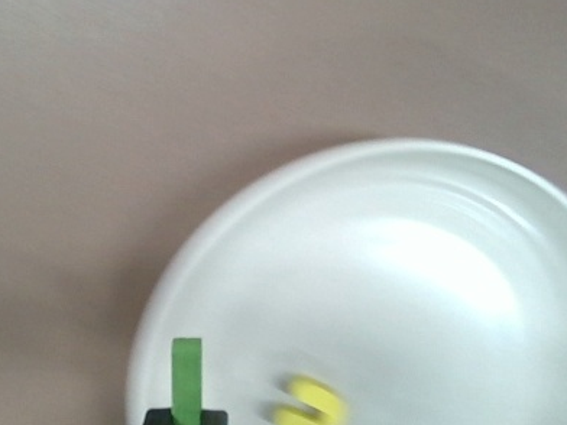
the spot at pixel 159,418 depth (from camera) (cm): 14.6
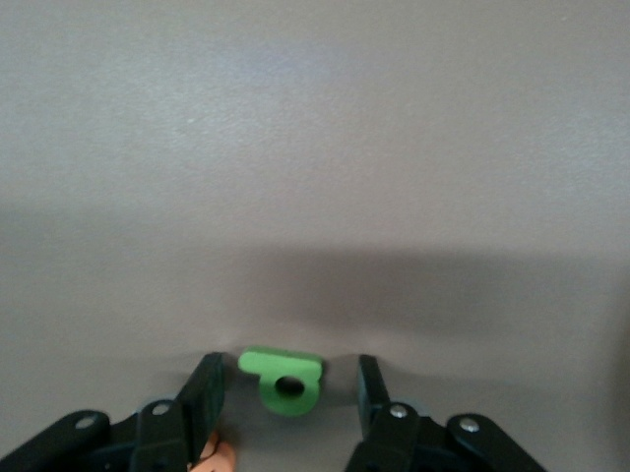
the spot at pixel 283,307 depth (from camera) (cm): 15.3
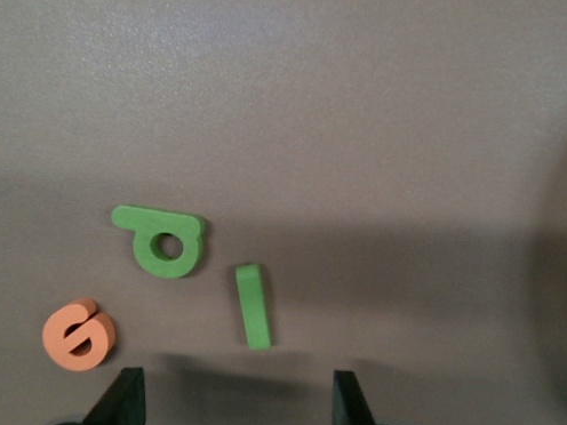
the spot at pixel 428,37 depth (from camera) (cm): 15.3
